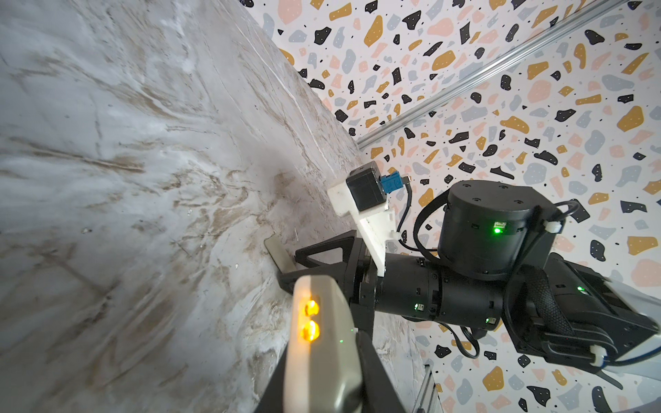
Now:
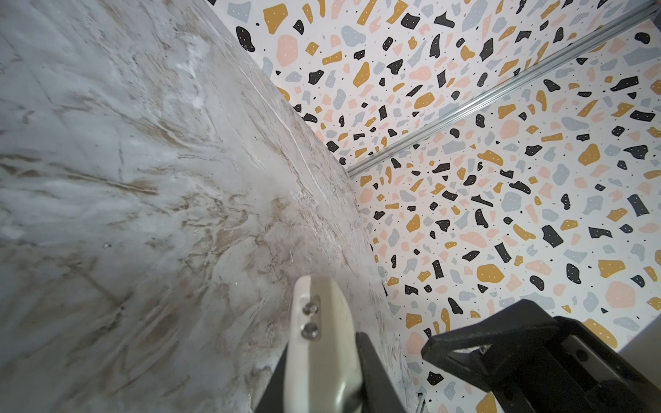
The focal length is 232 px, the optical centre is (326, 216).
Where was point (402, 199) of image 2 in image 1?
[415, 172]
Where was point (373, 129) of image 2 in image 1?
[385, 95]
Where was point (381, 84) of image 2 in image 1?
[396, 42]
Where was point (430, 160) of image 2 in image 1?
[447, 129]
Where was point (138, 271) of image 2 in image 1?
[125, 257]
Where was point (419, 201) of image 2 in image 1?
[433, 173]
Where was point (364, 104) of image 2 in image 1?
[375, 67]
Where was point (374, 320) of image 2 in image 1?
hidden
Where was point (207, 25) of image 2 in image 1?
out of view
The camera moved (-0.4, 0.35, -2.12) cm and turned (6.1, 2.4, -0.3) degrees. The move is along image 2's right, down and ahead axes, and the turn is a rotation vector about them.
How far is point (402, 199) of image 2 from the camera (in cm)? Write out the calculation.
In image 1: (415, 172)
Lens distortion: small
Corrected for the turn = (415, 172) rotated by (-6.1, -2.4, 0.3) degrees = (403, 198)
Shift in x = 403 - 402 = 1 px, too small to triangulate
Depth by eye ~ 84.5 cm
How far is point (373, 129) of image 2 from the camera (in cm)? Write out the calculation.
In image 1: (385, 95)
Lens distortion: small, but non-square pixels can throw off triangulation
Depth by eye ~ 79.5 cm
